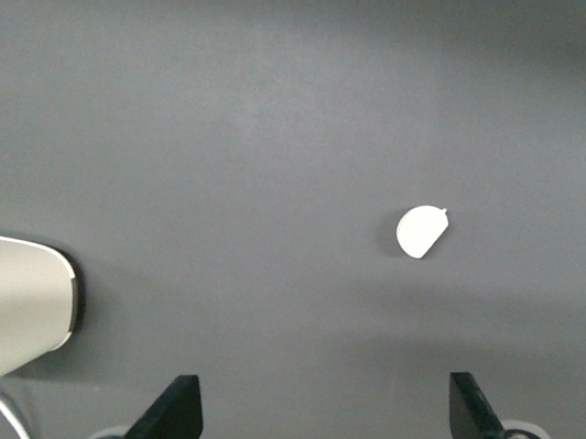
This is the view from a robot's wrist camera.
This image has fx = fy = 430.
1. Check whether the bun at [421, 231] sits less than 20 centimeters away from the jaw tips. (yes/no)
no
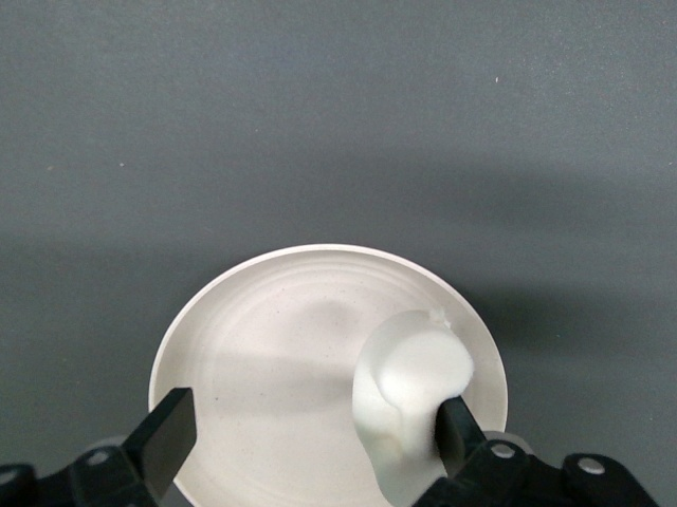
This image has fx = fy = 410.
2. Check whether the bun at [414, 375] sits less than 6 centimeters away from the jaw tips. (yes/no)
yes
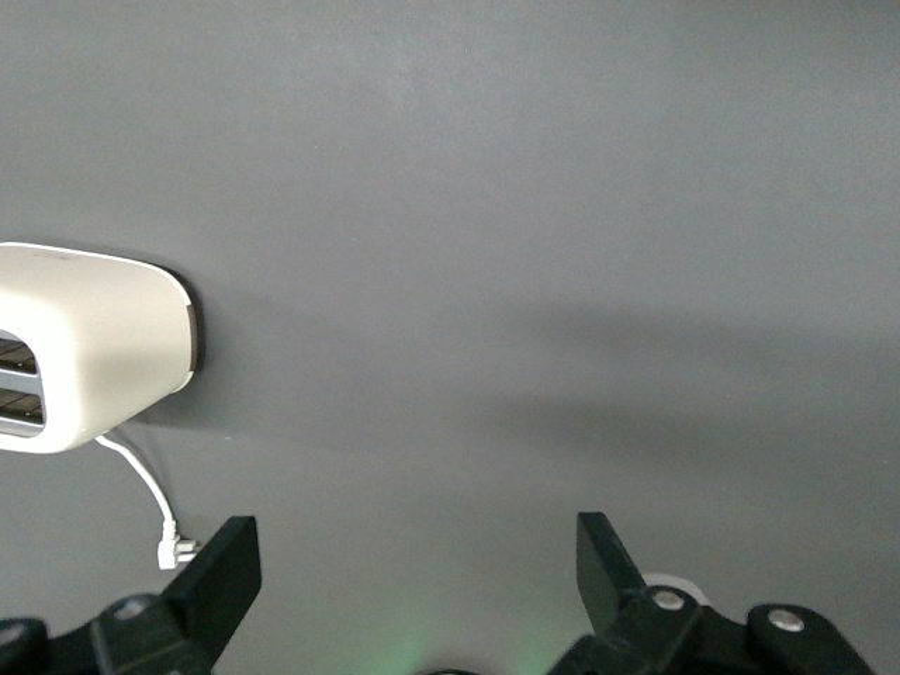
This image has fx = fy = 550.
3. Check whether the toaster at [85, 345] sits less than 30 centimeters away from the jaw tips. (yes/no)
no
